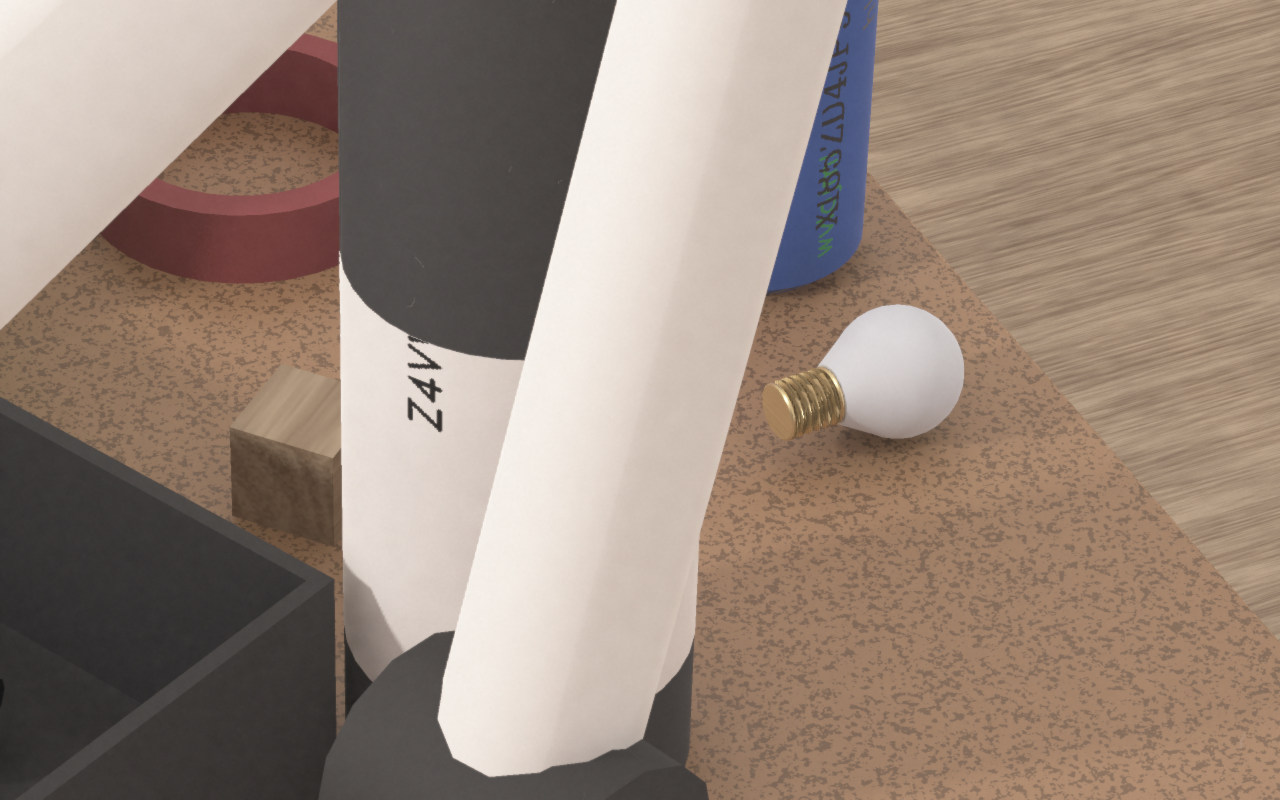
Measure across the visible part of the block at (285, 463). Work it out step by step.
Physical size ≈ 4.5 cm
Opposite edges: (285, 365), (286, 532)
Apparent size = √((286 - 285)² + (532 - 365)²) = 167 px
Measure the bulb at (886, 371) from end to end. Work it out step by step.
Physical size ≈ 4.5 cm
Opposite edges: (800, 373), (963, 370)
Apparent size = √((963 - 800)² + (373 - 370)²) = 163 px
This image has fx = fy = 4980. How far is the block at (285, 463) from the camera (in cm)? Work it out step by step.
Depth = focal length · physical size / apparent size = 4980 · 4.5 / 167 = 134.2 cm
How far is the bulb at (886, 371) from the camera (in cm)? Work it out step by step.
Depth = focal length · physical size / apparent size = 4980 · 4.5 / 163 = 137.5 cm
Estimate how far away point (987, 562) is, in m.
1.331
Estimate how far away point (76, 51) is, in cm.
82.2
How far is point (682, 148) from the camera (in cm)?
100.4
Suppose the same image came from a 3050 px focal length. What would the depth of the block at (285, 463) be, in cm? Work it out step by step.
Depth = focal length · physical size / apparent size = 3050 · 4.5 / 167 = 82.2 cm
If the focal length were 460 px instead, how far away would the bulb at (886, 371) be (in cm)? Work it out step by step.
Depth = focal length · physical size / apparent size = 460 · 4.5 / 163 = 12.7 cm
